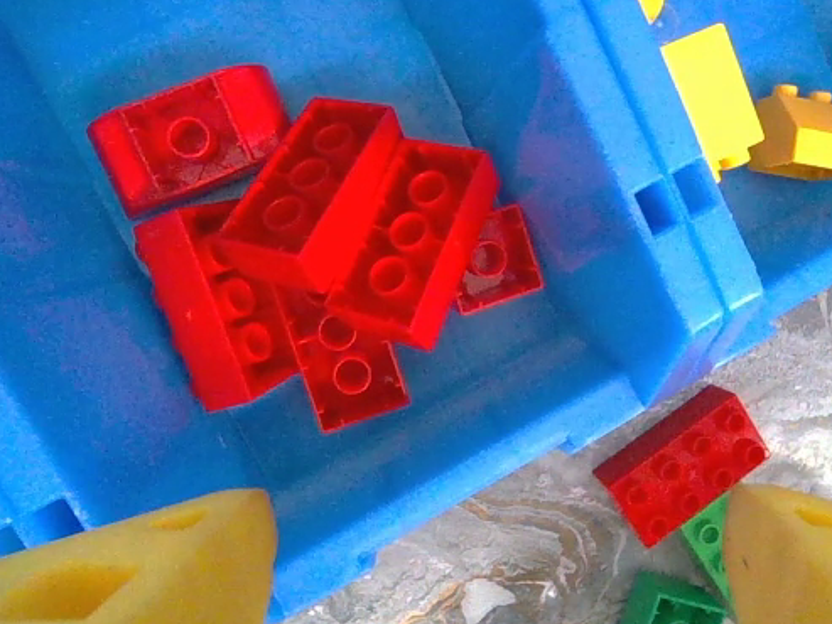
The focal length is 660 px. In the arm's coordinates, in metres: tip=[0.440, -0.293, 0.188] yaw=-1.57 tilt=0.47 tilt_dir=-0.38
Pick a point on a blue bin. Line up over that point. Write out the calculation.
Blue bin: pixel (446, 462)
Where the gripper would land: (417, 364)
Gap right in the image ≈ 0.006 m
Gap up in the image ≈ -0.026 m
Image right, in the arm's axes = (cos(yaw), sin(yaw)) = (cos(-1.57), sin(-1.57)) = (0.001, -1.000)
Image up, in the arm's axes = (-sin(yaw), cos(yaw)) = (1.000, 0.001)
Move = gap right × image right + gap up × image up = 0.006 × (0.001, -1.000) + (-0.026) × (1.000, 0.001) = (-0.026, -0.006) m
Target = tip + move = (0.440, -0.293) + (-0.026, -0.006) = (0.414, -0.299) m
Length of the move = √((-0.026)² + (-0.006)²) = 0.027 m
Lined up to begin with (within 0.02 m)? 0.027 ≥ 0.02, so no
